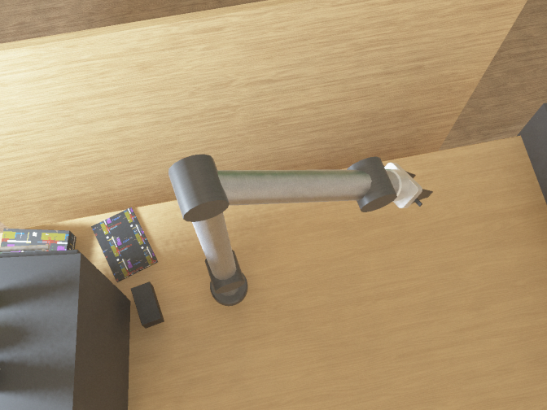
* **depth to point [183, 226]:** 176 cm
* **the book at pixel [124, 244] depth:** 173 cm
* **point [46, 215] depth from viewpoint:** 244 cm
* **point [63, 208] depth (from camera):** 241 cm
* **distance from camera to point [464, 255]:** 174 cm
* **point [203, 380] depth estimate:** 162 cm
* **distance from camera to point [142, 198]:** 247 cm
